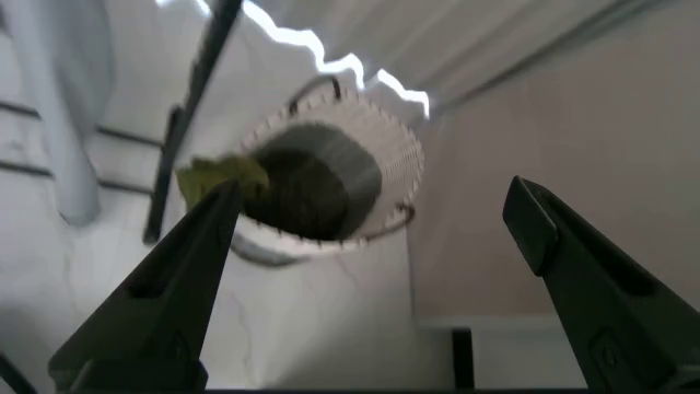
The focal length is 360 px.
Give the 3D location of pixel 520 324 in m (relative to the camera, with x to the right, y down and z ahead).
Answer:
(0.506, 0.370, 1.016)

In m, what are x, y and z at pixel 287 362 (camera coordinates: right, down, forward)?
(-0.176, 0.489, 1.037)

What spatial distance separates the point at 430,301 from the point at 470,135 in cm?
64.3

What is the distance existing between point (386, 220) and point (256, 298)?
500 mm

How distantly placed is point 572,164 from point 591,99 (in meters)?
0.199

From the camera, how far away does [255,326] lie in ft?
3.322

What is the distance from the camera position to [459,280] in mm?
1216

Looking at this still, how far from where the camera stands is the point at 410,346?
130.4cm

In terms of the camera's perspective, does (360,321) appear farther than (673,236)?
Yes

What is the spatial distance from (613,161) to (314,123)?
79.2cm

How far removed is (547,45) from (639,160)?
58.0 centimetres

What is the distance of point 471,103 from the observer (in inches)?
54.27

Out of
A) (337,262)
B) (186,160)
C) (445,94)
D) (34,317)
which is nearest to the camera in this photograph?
(34,317)

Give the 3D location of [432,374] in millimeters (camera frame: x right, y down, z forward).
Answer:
(327, 672, 1326)

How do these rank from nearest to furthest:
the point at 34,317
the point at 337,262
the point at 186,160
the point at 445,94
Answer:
the point at 34,317 < the point at 186,160 < the point at 337,262 < the point at 445,94

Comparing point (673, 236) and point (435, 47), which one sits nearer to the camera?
point (673, 236)

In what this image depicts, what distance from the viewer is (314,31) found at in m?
1.279

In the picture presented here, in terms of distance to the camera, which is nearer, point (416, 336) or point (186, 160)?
point (186, 160)

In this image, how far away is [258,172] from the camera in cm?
63.2

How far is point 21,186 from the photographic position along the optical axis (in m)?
0.798

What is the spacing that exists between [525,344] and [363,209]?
75.6 centimetres

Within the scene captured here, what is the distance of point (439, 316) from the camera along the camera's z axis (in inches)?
49.12

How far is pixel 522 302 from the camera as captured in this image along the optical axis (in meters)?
1.027
